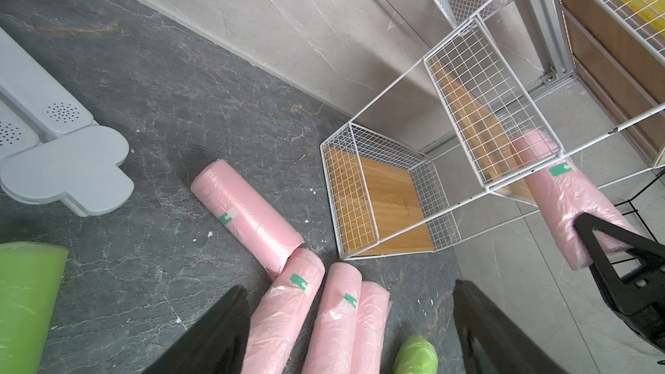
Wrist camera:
how far left-right is the green roll seen at (414, 368) relative to the hand
(Unit: mm)

Right by 84mm.

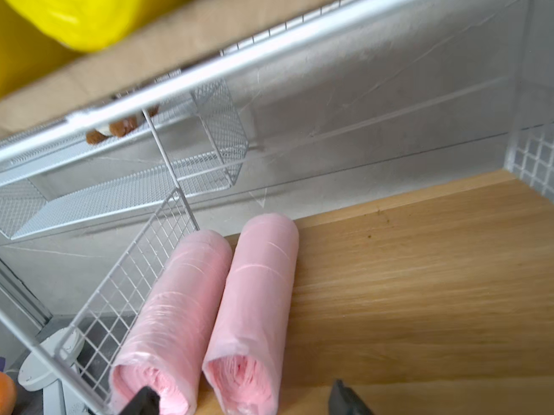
how far left-right is the yellow roll seen at (87, 14) relative to the hand
(Unit: mm)

Left by 37mm.

